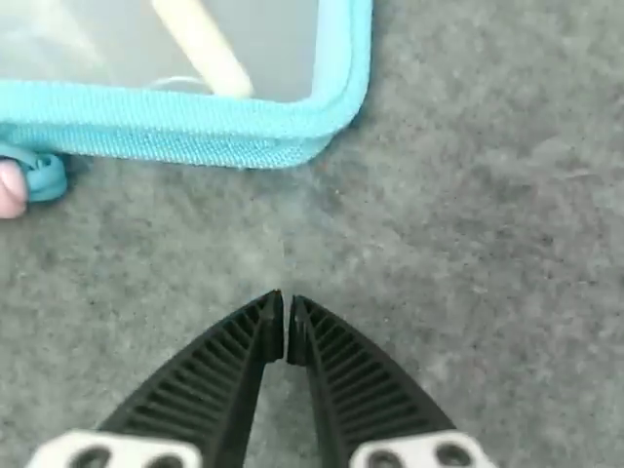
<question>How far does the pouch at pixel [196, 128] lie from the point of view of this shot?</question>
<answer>The estimated depth of the pouch at pixel [196, 128] from the camera is 11.3 cm.</answer>
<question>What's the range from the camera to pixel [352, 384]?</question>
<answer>Pixel [352, 384] is at a depth of 9.3 cm.</answer>
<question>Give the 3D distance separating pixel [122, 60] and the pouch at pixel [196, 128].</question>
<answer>The 3D distance between pixel [122, 60] and the pouch at pixel [196, 128] comes to 4.9 cm.</answer>
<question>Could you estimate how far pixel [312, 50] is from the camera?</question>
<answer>From where the picture was taken, pixel [312, 50] is about 14.5 cm away.</answer>
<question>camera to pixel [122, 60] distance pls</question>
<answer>From the look of it, pixel [122, 60] is 14.0 cm from the camera.</answer>
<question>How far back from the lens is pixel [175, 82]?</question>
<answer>From the viewpoint of this photo, pixel [175, 82] is 14.0 cm away.</answer>
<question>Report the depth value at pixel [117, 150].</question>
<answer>The distance between the camera and pixel [117, 150] comes out to 13.0 cm.</answer>
